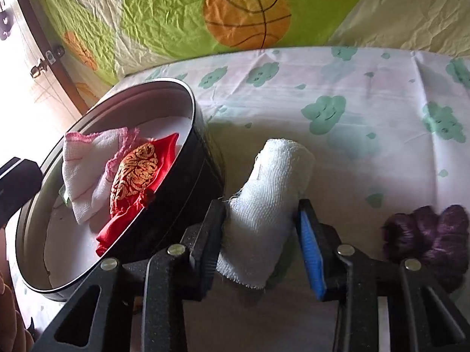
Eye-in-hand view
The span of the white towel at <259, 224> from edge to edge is 3.3 centimetres.
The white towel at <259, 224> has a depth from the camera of 9.8 centimetres.
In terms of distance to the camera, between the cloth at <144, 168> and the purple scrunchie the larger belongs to the cloth.
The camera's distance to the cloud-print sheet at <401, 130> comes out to 18.0 centimetres.
